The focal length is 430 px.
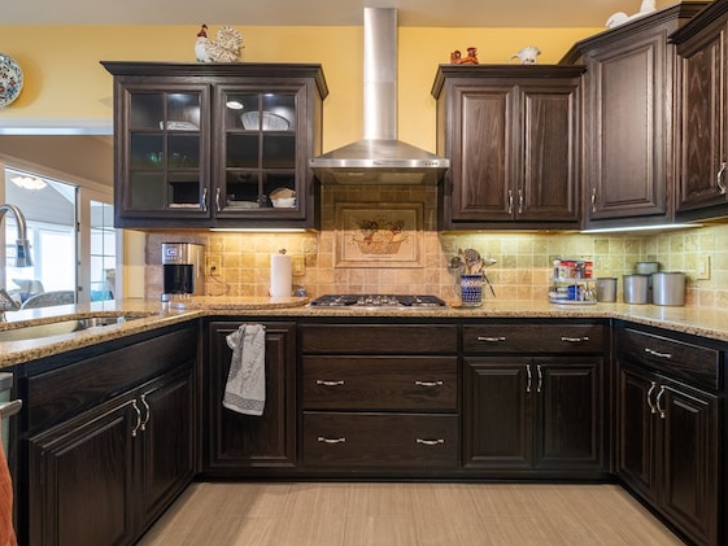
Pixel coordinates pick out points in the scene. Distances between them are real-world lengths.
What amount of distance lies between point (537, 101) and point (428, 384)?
1707 millimetres

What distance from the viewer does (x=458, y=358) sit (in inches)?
86.5

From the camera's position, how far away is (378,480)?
7.37 ft

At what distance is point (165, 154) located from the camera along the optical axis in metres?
2.55

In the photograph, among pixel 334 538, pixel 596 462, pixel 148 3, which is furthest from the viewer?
pixel 148 3

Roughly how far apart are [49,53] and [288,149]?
1775mm

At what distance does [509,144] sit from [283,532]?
2.26 metres

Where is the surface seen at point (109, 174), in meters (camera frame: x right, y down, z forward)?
(-3.25, -1.26, 5.66)

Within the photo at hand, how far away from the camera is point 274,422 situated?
2232mm

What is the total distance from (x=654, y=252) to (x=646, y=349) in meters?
1.10

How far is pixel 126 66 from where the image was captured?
250 cm

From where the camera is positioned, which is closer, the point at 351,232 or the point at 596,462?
the point at 596,462

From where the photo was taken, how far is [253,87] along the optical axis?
8.19ft

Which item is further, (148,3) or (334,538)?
(148,3)

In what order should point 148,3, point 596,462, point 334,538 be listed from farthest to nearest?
point 148,3 → point 596,462 → point 334,538

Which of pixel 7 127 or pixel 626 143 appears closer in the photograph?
pixel 626 143

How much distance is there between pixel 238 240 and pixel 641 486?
2.58 m

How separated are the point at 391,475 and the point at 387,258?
1290 millimetres

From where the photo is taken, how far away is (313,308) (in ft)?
7.53

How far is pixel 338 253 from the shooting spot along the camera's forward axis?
285cm

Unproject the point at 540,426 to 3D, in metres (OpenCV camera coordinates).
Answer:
(0.90, 0.78, 2.16)

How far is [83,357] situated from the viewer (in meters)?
1.39

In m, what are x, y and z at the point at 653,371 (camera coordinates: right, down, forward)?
(1.27, 0.43, 1.84)
